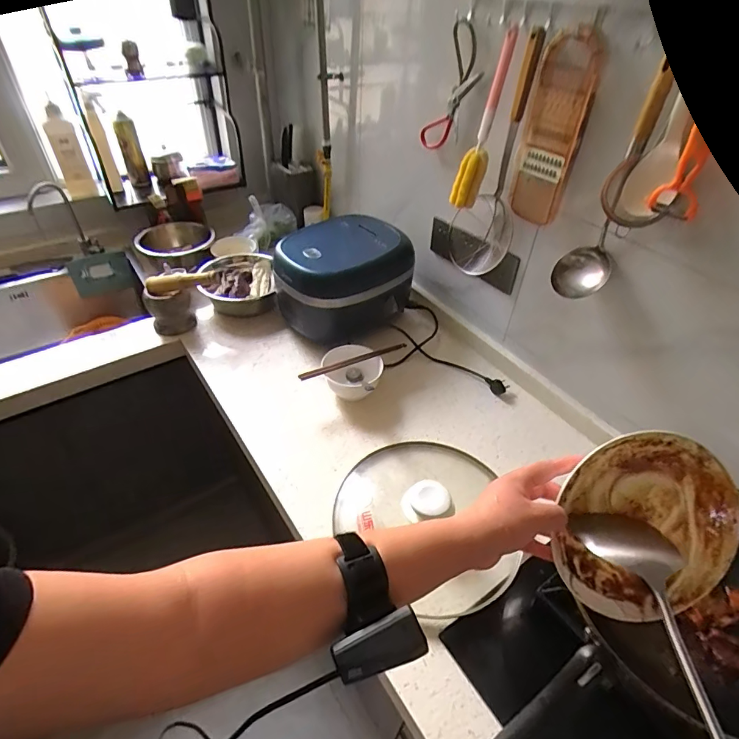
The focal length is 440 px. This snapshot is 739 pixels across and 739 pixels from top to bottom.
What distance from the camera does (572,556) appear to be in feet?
1.568

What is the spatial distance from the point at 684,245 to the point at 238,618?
27.84 inches

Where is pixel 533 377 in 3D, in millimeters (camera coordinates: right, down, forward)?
(355, 17, 963)

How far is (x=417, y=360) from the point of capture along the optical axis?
1.043m

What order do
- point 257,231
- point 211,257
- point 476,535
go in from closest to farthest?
1. point 476,535
2. point 211,257
3. point 257,231

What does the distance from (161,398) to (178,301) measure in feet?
0.917

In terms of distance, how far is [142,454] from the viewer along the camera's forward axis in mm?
1217

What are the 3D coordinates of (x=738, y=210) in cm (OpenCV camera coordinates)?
(47.0, -20.2, 56.6)

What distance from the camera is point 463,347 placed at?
1.084 m

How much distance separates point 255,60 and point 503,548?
4.700 ft

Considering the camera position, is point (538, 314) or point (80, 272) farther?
point (80, 272)

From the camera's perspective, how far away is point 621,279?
0.729 m

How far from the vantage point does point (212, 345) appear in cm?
110.9

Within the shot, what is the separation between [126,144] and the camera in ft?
3.972

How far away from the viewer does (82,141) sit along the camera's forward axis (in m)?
1.059

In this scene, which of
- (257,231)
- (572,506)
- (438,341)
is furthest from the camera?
(257,231)

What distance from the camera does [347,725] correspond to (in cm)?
116.8

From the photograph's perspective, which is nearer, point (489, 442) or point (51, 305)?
point (489, 442)

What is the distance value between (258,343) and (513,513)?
2.646 ft

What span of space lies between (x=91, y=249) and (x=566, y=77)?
121.0cm

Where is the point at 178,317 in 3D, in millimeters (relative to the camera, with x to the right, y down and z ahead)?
(-464, -126, 1076)

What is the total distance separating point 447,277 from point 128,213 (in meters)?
0.922
